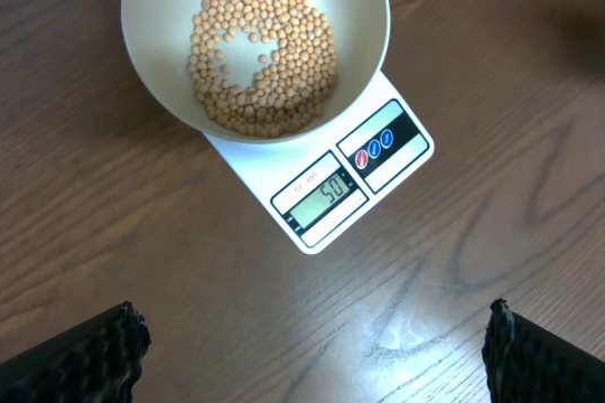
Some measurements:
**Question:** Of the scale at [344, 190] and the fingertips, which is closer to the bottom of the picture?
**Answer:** The fingertips are nearer the bottom of the picture than the scale at [344, 190].

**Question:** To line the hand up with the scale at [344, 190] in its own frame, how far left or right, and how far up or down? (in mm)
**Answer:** Go 22 mm to the right and 57 mm down.

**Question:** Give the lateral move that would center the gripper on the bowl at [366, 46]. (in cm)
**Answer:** Looks like 3 cm to the right.

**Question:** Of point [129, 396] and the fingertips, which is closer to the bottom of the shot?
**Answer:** Point [129, 396] is closer to the bottom edge than the fingertips.

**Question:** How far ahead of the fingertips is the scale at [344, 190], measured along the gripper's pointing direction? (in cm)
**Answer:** Roughly 21 cm.

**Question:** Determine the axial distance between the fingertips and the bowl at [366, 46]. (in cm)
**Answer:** 21 cm ahead.

